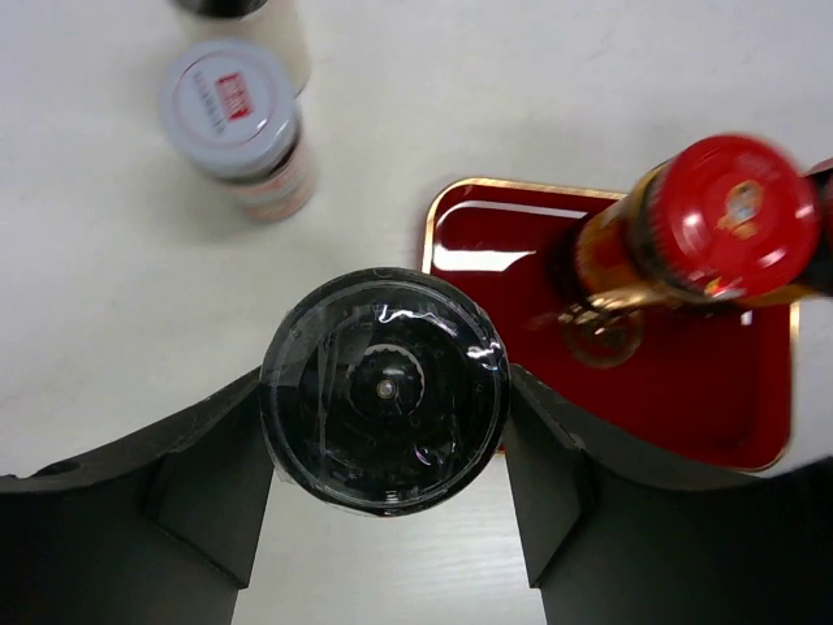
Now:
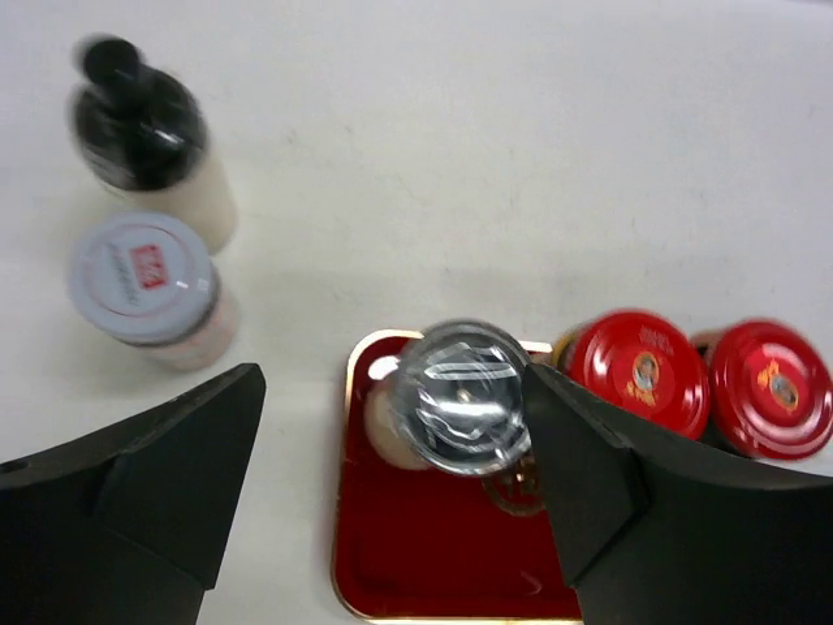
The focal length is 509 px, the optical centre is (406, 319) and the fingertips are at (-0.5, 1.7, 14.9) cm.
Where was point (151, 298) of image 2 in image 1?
[237, 129]
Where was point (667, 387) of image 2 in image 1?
[769, 216]
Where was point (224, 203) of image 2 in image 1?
[299, 44]
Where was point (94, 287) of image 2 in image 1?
[182, 118]
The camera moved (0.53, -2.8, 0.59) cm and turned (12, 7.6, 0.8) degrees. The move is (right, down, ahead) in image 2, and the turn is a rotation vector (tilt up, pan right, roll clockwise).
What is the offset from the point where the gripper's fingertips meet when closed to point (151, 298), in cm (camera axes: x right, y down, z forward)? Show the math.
Match in image 1: (237, 129)
Lens distortion: small
Corrected for the turn = (237, 129) rotated by (-12, -7.6, -0.8) degrees = (168, 239)
Parallax in y = 239 - 298 = -59 px
Pixels from centre = 239 - 319 = -80 px
Depth = (focal length * move down - pixels from centre * move ahead) / parallax = (509 * (-2.8) - (-80) * 0.59) / (-59) = (-1425.2 - (-47.2)) / (-59) = -1378 / (-59) = 23.4 cm
Right of the camera = (x - centre x) * depth / focal length = (151 - 406) * 23.4 / 509 = -11.7 cm
Down from the camera = (y - centre y) * depth / focal length = (298 - 319) * 23.4 / 509 = -1.0 cm
Offset = (right, down, depth) - fingertips = (-11.7, -1.0, 23.4) - (-0.5, 1.7, 14.9) = (-11.2, -2.7, 8.5) cm
Would closing now pinch that exact spot? no
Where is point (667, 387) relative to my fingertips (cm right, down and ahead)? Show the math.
Match in image 1: (769, 216)
Lens distortion: small
Corrected for the turn = (769, 216) rotated by (-12, -7.6, -0.8) degrees = (669, 324)
Parallax in y = 324 - 387 = -63 px
Pixels from centre = 324 - 319 = 5 px
Depth = (focal length * move down - pixels from centre * move ahead) / parallax = (509 * (-2.8) - 5 * 0.59) / (-63) = (-1425.2 - 2.95) / (-63) = -1428.15 / (-63) = 22.7 cm
Right of the camera = (x - centre x) * depth / focal length = (667 - 406) * 22.7 / 509 = 11.6 cm
Down from the camera = (y - centre y) * depth / focal length = (387 - 319) * 22.7 / 509 = 3.0 cm
Offset = (right, down, depth) - fingertips = (11.6, 3.0, 22.7) - (-0.5, 1.7, 14.9) = (12.1, 1.3, 7.8) cm
Would closing now pinch that exact spot? no
